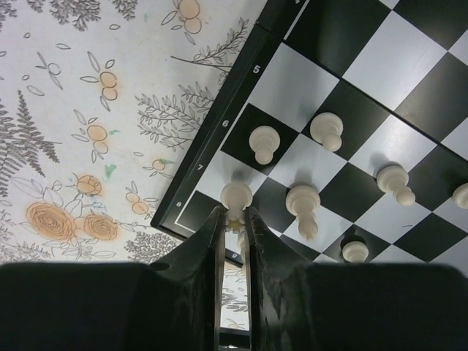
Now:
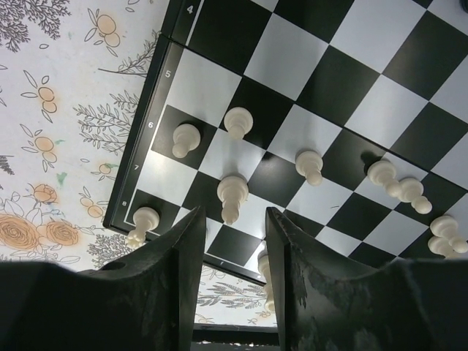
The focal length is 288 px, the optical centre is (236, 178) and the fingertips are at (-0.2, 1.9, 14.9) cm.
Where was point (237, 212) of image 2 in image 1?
[316, 226]
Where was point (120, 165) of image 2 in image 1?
[180, 163]
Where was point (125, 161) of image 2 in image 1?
[188, 160]
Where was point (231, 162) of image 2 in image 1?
[306, 171]
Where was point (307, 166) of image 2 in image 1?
[394, 183]
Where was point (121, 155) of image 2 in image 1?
[181, 152]
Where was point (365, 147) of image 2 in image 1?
[457, 167]
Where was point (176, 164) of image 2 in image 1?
[245, 167]
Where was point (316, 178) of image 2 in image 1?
[407, 198]
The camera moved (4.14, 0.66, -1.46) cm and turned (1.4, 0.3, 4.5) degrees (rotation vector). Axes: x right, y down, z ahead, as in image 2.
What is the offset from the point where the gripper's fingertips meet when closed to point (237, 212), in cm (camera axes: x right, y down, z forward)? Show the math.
In image 1: (316, 226)
Lens distortion: small
Without the rotation = (316, 226) rotated by (-1.4, -0.3, -4.5) degrees = (319, 227)
Parallax in x = 319 − 237 = 82 px
Pixels from centre = 319 − 236 = 83 px
Depth = (focal length × move right − pixels from centre × move ahead) ÷ parallax = (288 × 4.14 − 83 × (-1.46)) ÷ 82 = (1192.32 − (-121.18)) ÷ 82 = 1313.5 ÷ 82 = 16.0 cm
Right of the camera = (x − centre x) × depth ÷ focal length = (237 − 236) × 16.0 ÷ 288 = 0.1 cm
Down from the camera = (y − centre y) × depth ÷ focal length = (212 − 178) × 16.0 ÷ 288 = 1.9 cm
Offset = (right, down, depth) − fingertips = (0.1, 1.9, 16.0) − (-0.2, 1.9, 14.9) = (0.3, 0.0, 1.1) cm
Would the fingertips close on that exact spot? maybe
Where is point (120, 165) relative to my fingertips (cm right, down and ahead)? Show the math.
In image 1: (180, 163)
Lens distortion: small
Without the rotation = (180, 163) rotated by (-1.4, -0.3, -4.5) degrees = (178, 175)
Parallax in x = 178 − 120 = 58 px
Pixels from centre = 178 − 236 = -58 px
Depth = (focal length × move right − pixels from centre × move ahead) ÷ parallax = (288 × 4.14 − (-58) × (-1.46)) ÷ 58 = (1192.32 − 84.68) ÷ 58 = 1107.64 ÷ 58 = 19.1 cm
Right of the camera = (x − centre x) × depth ÷ focal length = (120 − 236) × 19.1 ÷ 288 = -7.7 cm
Down from the camera = (y − centre y) × depth ÷ focal length = (165 − 178) × 19.1 ÷ 288 = -0.9 cm
Offset = (right, down, depth) − fingertips = (-7.7, -0.9, 19.1) − (-0.2, 1.9, 14.9) = (-7.5, -2.8, 4.2) cm
Would the fingertips close on that exact spot? no
